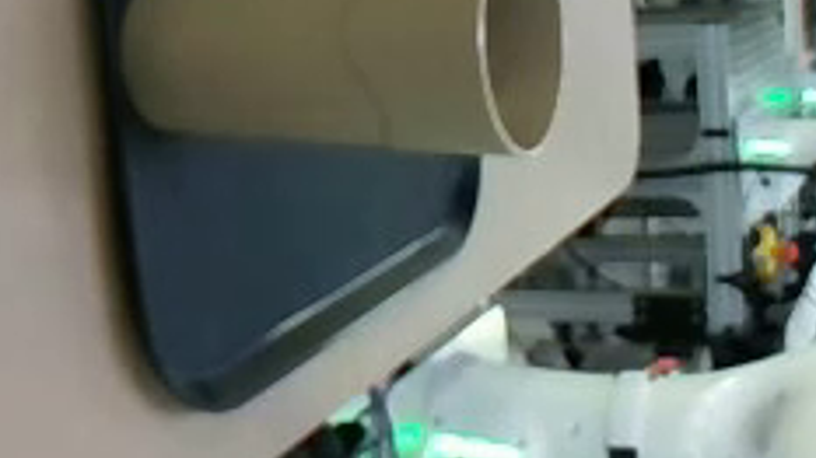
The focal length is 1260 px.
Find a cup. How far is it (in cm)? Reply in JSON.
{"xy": [415, 40], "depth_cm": 42.2}
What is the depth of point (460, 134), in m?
0.43
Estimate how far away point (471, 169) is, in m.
0.79
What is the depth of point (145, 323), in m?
0.48
